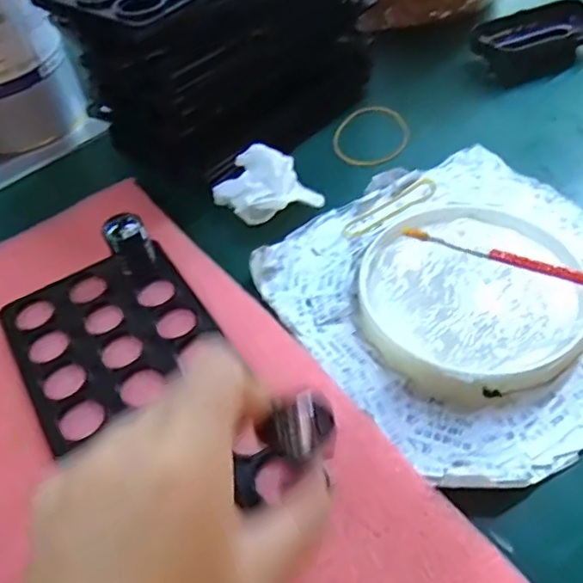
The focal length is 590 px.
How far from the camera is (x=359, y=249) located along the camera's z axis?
35.8 centimetres

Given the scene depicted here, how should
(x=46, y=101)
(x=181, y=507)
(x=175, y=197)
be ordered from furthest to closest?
(x=46, y=101) > (x=175, y=197) > (x=181, y=507)

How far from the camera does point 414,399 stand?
292mm

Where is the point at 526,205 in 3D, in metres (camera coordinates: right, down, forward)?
(0.151, -0.056, 0.377)

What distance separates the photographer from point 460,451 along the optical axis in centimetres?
27.1

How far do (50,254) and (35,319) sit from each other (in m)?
0.051

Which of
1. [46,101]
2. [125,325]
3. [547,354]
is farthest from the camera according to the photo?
[46,101]

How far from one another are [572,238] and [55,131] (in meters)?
0.392

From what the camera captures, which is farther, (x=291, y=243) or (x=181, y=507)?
(x=291, y=243)

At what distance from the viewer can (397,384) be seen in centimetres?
29.7

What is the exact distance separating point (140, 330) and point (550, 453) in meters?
0.214

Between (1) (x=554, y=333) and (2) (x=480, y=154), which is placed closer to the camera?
(1) (x=554, y=333)

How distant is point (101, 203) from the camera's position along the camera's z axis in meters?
0.393

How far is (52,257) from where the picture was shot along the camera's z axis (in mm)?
361

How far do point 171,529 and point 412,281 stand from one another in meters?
0.210

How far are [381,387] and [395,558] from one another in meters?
0.085

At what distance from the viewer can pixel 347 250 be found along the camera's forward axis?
0.359 m

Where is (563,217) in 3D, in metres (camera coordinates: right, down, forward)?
(0.169, -0.046, 0.364)

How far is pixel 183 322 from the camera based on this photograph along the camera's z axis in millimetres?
321

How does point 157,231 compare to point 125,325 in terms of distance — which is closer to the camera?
point 125,325

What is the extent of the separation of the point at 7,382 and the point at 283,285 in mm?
157

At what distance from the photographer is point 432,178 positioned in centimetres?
39.6

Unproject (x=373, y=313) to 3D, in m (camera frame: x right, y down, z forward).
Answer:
(0.044, 0.012, 0.312)
